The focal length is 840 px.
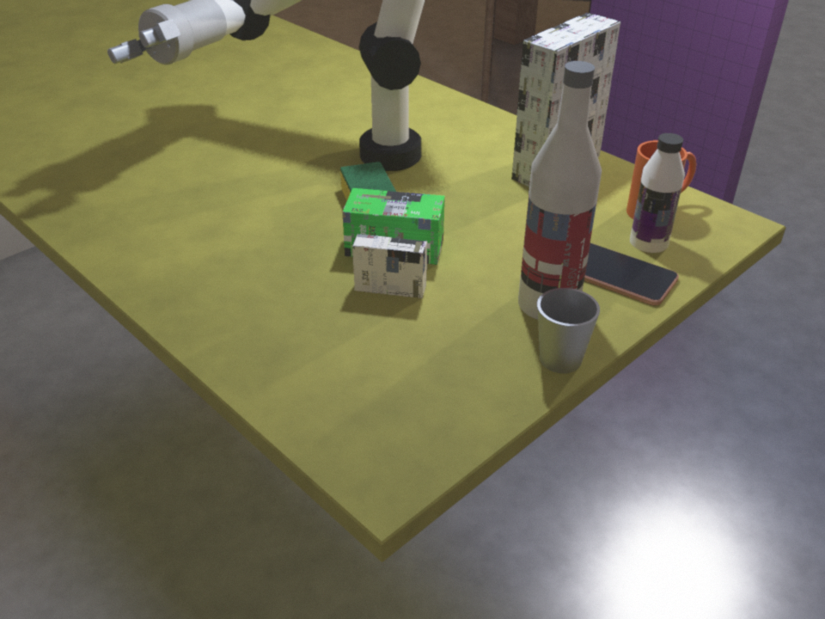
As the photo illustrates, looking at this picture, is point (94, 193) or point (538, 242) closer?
point (538, 242)

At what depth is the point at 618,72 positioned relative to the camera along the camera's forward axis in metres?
2.457

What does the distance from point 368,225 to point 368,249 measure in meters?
0.075

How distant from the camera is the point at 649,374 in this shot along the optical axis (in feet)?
6.506

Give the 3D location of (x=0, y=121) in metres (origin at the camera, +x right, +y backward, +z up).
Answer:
(-0.700, -1.426, 0.319)

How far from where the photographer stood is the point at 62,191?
1.243 meters

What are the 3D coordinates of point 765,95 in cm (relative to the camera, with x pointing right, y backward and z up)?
(136.0, -323.4, 82.3)

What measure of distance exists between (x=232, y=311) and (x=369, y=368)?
0.650 ft

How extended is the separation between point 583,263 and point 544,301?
0.083m

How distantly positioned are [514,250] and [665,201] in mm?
203

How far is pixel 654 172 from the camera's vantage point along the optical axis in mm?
1059

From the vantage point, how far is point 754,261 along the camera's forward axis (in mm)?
1147

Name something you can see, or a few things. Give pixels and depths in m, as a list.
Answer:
- cup [565,338]: 0.892 m
- bottle [561,197]: 0.900 m

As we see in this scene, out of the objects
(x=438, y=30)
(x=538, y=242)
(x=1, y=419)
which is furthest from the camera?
(x=438, y=30)

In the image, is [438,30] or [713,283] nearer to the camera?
[713,283]

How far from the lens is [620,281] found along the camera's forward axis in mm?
1055

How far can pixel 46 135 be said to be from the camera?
4.546 ft

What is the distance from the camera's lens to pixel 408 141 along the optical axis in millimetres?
1297
